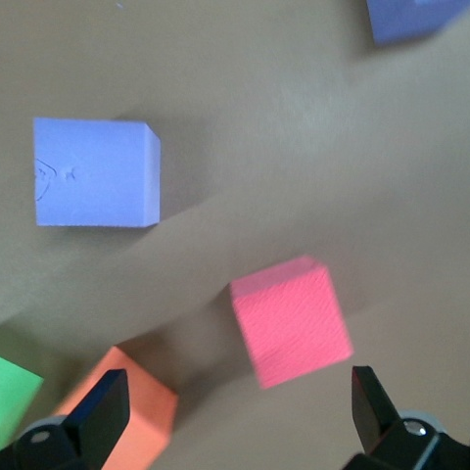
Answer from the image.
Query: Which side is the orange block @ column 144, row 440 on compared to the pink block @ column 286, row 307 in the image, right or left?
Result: Left
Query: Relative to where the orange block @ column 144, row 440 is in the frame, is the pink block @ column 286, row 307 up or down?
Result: Up
